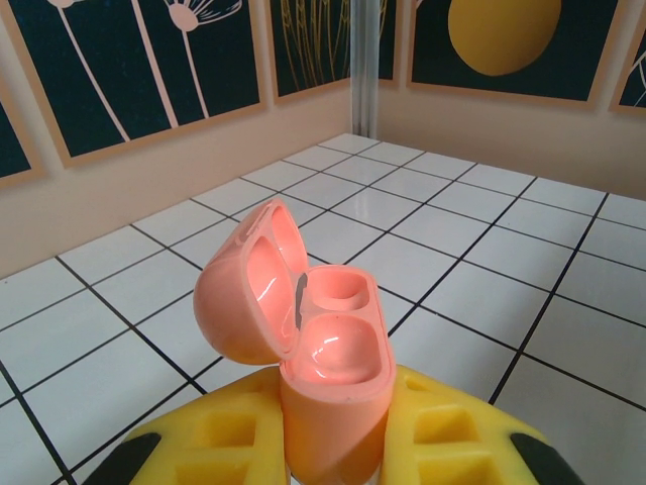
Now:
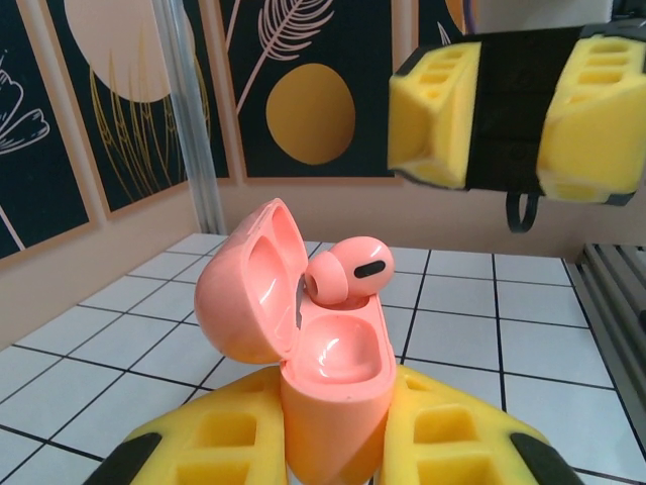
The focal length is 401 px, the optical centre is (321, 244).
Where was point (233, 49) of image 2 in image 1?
out of view
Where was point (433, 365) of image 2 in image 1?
[587, 309]
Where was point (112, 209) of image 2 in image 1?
[280, 94]
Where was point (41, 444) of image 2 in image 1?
hidden
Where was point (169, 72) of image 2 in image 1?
out of view
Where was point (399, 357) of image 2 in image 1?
[547, 291]
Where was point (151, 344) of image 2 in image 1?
[300, 223]
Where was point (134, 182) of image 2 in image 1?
[303, 71]
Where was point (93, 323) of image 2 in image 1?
[252, 195]
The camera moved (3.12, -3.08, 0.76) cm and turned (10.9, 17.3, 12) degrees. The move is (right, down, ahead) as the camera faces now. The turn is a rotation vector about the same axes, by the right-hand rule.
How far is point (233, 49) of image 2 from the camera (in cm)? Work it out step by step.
Match in image 1: out of view, so can't triangulate
Depth ≈ 73.8 cm
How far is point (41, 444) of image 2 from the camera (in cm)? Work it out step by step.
Match in image 1: hidden, so can't triangulate
Depth ≈ 37.0 cm
